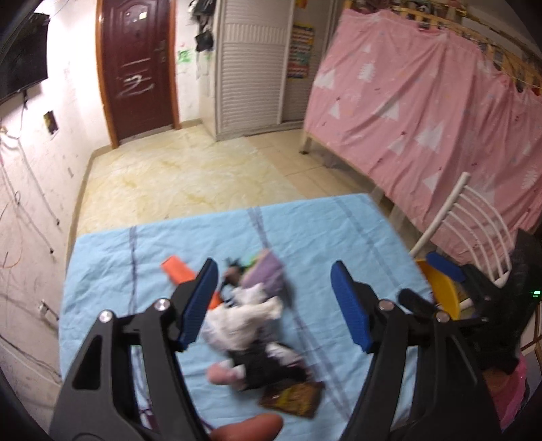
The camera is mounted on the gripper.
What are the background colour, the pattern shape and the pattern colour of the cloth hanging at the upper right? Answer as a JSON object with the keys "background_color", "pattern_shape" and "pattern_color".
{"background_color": "pink", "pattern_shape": "triangles", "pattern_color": "white"}

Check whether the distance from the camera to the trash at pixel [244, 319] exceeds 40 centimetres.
No.

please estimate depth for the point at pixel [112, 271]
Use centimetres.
~22.6 centimetres.

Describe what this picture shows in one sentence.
Black gripper jaws reach over a light blue cloth-covered surface with a small pile of crumpled, colourful items on it, in a room with a brown door and a pink hanging cloth.

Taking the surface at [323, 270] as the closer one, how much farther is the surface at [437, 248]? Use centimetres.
~80.5 centimetres.

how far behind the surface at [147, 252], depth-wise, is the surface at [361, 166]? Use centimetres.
~117.9 centimetres.

